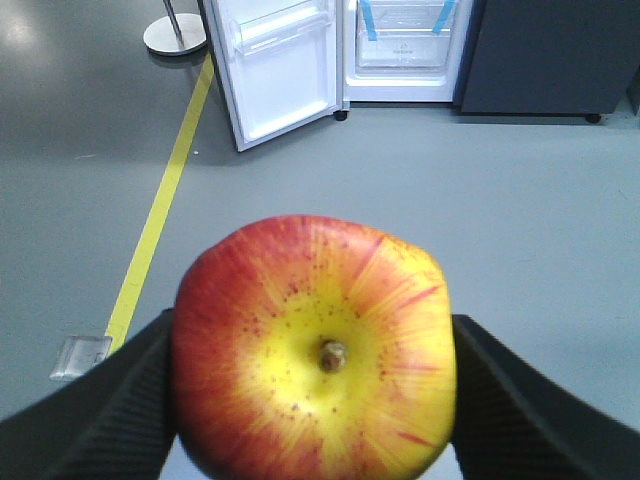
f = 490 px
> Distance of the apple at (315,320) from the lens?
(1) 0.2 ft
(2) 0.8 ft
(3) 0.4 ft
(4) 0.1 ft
(3)
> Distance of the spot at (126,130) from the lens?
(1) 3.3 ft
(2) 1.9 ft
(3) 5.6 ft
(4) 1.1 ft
(3)
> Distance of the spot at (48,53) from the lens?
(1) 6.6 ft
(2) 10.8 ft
(1)
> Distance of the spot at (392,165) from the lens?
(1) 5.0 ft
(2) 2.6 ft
(1)
